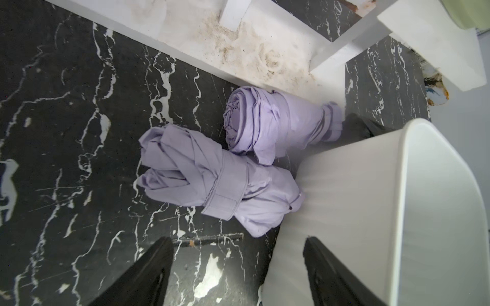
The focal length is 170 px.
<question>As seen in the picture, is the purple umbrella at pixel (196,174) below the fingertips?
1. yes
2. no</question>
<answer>2.</answer>
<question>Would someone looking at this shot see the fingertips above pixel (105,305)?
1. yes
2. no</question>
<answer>1.</answer>
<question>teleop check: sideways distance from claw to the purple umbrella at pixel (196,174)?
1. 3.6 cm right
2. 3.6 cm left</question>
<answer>2.</answer>
